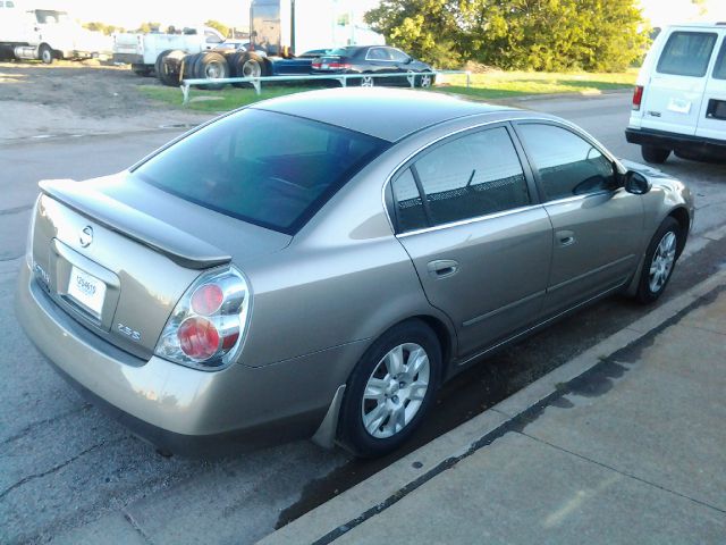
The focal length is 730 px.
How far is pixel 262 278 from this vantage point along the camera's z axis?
2781mm

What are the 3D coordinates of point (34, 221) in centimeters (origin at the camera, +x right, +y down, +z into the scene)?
(-157, -24, 350)

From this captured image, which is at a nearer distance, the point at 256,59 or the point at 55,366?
the point at 55,366

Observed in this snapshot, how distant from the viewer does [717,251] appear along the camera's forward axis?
23.1 ft

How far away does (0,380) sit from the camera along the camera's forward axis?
3.92 m

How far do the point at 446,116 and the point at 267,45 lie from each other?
21992 millimetres

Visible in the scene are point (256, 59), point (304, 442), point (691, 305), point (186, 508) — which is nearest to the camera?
point (186, 508)

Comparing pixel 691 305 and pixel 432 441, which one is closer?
pixel 432 441

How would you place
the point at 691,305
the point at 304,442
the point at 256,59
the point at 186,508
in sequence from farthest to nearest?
the point at 256,59 → the point at 691,305 → the point at 304,442 → the point at 186,508

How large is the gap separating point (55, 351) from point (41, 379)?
922mm

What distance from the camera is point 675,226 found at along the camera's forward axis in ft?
18.2

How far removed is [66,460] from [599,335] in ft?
11.4

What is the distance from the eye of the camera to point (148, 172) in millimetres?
3738

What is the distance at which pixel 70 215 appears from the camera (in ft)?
10.5

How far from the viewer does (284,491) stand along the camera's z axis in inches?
127

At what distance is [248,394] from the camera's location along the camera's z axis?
2.80m

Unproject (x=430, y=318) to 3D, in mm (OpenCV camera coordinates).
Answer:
(318, 217, 3457)

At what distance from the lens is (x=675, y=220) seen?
548cm

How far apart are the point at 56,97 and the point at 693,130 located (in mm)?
14247

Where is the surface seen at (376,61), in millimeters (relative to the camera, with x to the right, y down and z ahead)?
(376, -6063, 21125)

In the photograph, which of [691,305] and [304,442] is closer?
[304,442]

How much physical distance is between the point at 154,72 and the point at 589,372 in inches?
886

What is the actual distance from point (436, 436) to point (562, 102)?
19.2 metres
